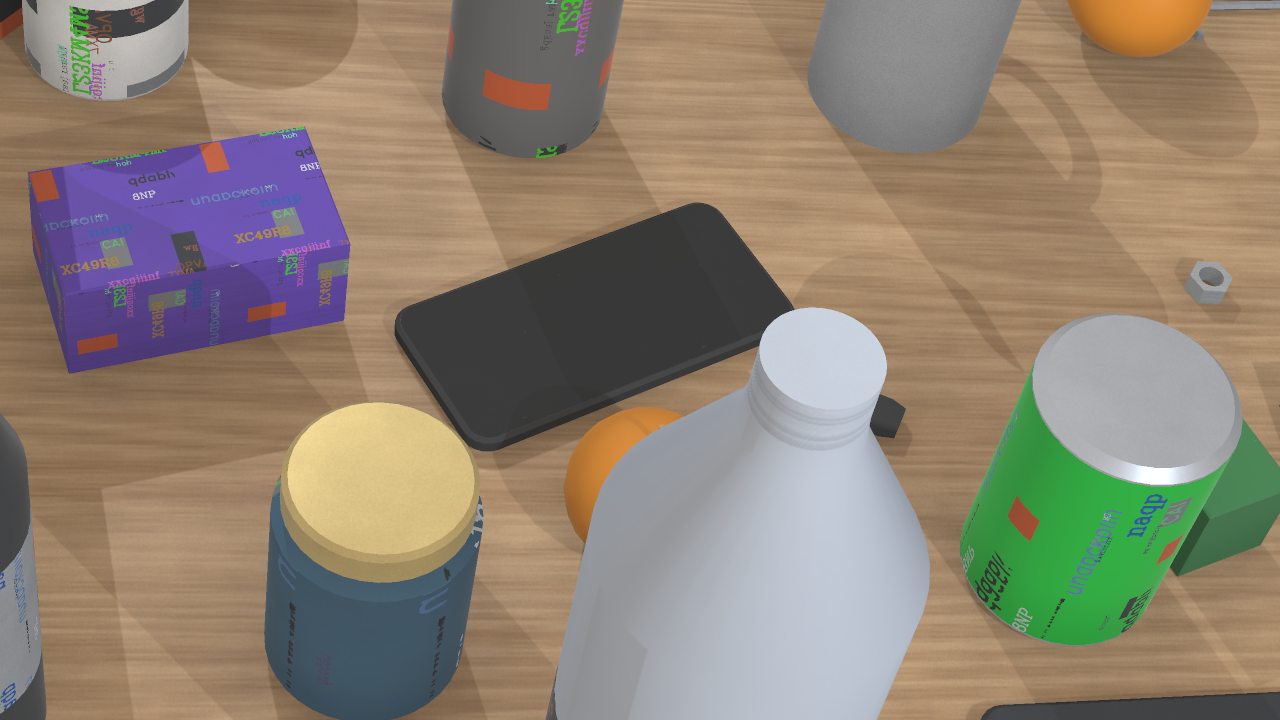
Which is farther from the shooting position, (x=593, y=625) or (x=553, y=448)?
(x=553, y=448)

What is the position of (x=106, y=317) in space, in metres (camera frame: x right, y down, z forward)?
(-0.195, -0.015, 0.903)

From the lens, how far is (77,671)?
845 mm

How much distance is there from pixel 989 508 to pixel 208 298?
0.972 feet

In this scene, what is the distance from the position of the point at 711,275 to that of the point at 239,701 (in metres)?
0.264

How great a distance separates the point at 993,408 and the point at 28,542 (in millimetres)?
399

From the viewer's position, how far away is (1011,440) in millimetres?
867

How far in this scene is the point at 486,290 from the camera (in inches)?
37.99

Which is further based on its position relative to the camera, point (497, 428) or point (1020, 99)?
point (1020, 99)

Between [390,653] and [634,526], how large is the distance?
0.721 ft

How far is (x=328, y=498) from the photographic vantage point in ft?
2.561

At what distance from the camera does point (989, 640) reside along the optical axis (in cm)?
90.7

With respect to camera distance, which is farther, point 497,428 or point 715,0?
point 715,0

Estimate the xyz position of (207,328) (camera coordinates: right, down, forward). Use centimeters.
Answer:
(-16.2, -1.2, 92.9)

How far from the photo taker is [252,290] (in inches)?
36.25

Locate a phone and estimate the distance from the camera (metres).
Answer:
[589, 325], 0.962 metres

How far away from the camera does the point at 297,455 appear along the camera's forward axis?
789mm

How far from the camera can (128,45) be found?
98.3 centimetres

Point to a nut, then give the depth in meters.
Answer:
[1212, 276], 1.033 meters
